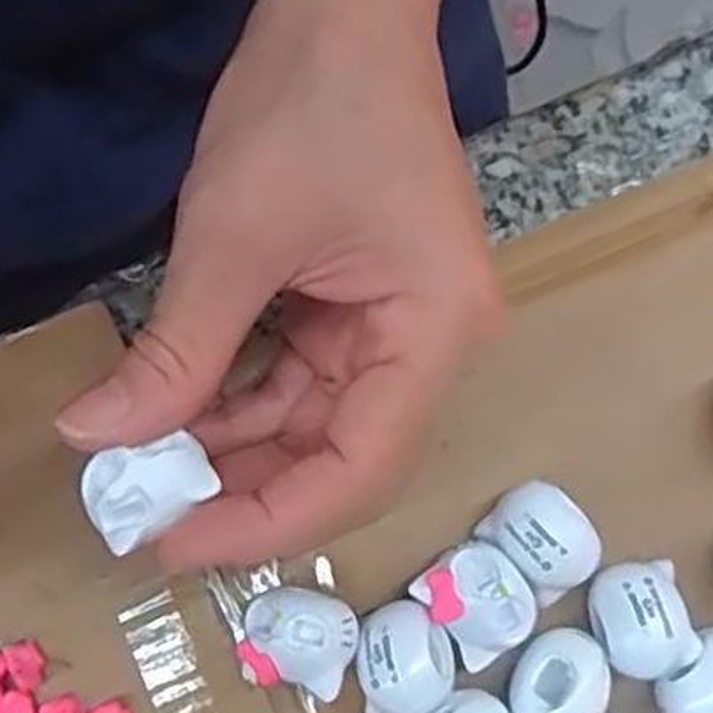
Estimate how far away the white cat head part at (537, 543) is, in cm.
24.1
